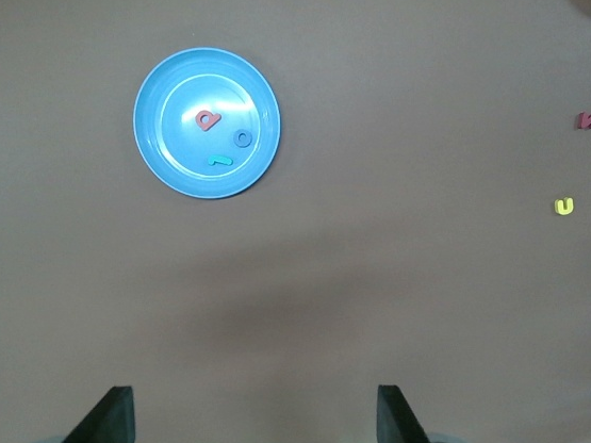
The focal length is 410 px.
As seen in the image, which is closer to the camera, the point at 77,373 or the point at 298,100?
the point at 298,100

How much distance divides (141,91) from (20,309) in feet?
1.24

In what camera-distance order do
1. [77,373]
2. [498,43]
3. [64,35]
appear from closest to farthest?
[64,35]
[498,43]
[77,373]

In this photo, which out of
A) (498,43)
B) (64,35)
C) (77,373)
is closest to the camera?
(64,35)

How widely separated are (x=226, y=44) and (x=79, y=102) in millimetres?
219

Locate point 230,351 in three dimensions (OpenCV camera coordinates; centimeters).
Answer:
(-10.2, 20.6, 63.9)

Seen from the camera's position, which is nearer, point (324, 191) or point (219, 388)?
point (324, 191)

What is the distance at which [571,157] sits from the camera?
625 millimetres

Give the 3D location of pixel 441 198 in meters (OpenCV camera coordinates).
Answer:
(0.217, -0.034, 0.622)

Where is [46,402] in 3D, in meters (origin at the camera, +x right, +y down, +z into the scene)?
(-0.399, 0.289, 0.634)

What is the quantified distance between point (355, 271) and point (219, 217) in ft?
0.72

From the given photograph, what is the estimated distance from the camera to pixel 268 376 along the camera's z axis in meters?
0.65

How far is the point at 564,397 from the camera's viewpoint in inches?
27.23

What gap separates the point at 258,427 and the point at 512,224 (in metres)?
0.52

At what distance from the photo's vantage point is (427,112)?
0.60 m

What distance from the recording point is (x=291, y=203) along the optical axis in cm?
60.8

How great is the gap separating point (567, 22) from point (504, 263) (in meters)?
0.35

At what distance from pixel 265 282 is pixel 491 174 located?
1.226 ft

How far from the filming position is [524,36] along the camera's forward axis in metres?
0.59

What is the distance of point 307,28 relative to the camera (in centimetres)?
57.0

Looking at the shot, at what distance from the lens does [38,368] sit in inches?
24.55

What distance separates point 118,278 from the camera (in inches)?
23.95

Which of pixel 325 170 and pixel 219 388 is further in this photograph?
pixel 219 388
